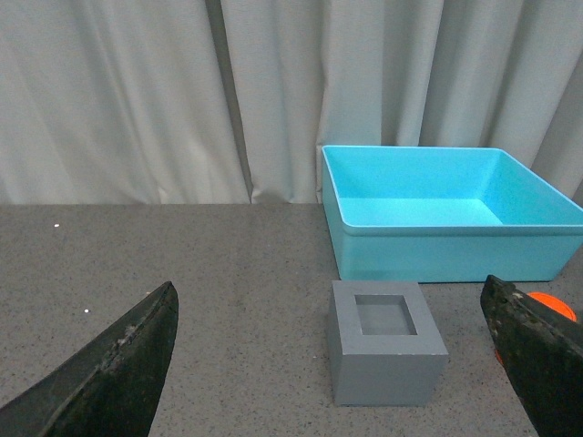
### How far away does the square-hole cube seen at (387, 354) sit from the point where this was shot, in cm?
30.5

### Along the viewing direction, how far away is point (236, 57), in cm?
50.4

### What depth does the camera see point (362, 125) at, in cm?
59.4

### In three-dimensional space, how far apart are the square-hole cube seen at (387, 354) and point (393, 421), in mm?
81

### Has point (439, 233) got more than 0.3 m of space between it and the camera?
yep

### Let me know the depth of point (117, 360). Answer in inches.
2.7

